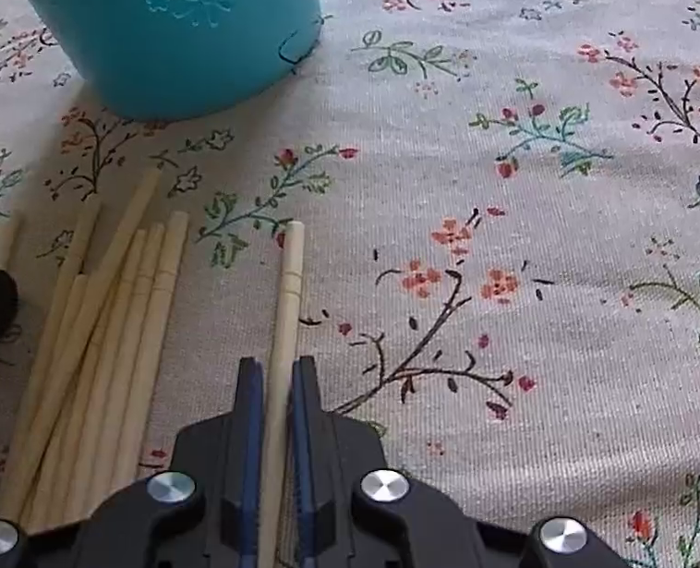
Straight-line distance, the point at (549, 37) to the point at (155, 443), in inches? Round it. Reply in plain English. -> distance from the point at (549, 37) to the point at (155, 443) is roughly 7 in
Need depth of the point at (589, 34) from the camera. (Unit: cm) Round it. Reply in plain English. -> Along the camera's viewing axis, the point at (589, 34) is 19 cm out.
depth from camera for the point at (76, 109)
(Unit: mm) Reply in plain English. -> Measured from the camera, the point at (76, 109) is 206 mm away.
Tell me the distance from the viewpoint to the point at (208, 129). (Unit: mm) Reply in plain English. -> Looking through the camera, the point at (208, 129) is about 186 mm away.
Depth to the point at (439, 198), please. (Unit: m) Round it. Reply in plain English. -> From the viewpoint of this photo, the point at (439, 198) is 0.16 m away.
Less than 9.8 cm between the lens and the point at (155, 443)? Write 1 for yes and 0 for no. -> 0
